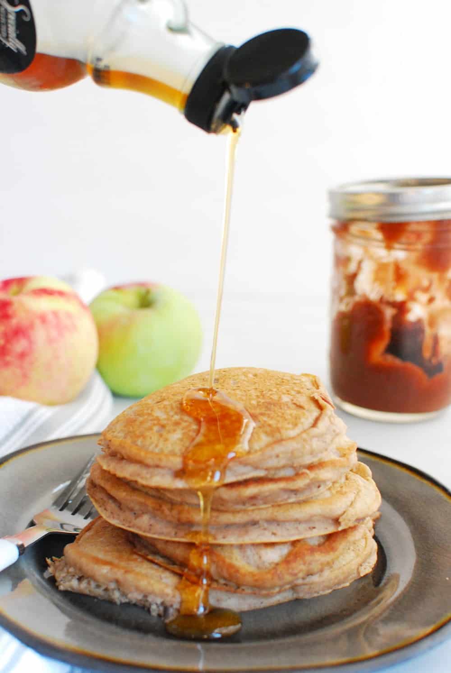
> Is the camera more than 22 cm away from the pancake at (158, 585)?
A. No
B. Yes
B. Yes
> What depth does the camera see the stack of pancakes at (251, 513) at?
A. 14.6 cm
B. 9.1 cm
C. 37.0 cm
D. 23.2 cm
C. 37.0 cm
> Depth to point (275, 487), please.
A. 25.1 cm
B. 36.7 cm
B. 36.7 cm
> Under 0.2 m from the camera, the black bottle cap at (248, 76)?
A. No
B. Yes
A. No
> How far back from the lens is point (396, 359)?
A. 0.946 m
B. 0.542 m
B. 0.542 m
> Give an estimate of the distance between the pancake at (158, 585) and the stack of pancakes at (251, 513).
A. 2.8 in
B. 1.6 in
B. 1.6 in
